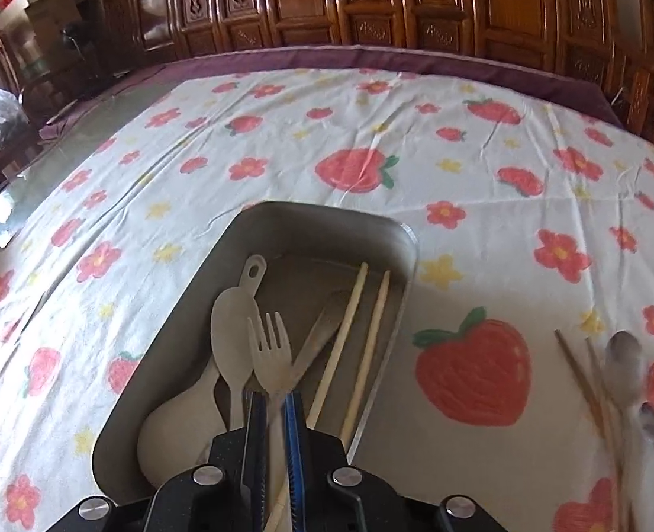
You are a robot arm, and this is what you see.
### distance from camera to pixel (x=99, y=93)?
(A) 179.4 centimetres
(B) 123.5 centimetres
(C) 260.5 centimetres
(B)

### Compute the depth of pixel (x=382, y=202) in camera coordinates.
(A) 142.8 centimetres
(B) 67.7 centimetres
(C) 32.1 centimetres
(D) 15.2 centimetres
(C)

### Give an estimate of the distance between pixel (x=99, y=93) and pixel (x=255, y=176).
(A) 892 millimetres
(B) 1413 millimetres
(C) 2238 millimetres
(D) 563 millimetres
(B)

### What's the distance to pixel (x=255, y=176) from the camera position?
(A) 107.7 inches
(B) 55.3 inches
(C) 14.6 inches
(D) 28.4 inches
(C)

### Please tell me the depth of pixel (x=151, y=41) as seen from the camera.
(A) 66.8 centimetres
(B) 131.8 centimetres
(B)

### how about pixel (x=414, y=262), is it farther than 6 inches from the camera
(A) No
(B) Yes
(B)

